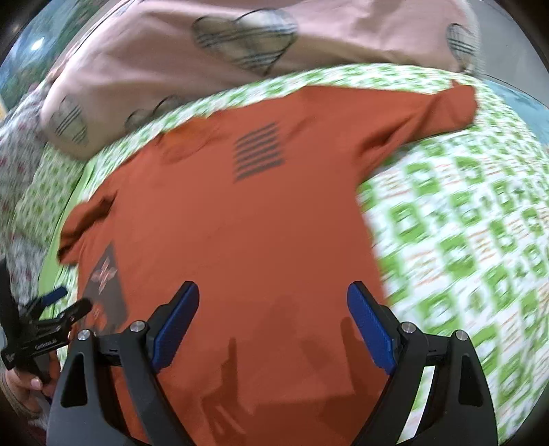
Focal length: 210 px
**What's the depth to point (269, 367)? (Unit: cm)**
14.0 cm

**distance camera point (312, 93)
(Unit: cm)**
26.9 cm

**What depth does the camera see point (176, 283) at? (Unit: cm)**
20.7 cm

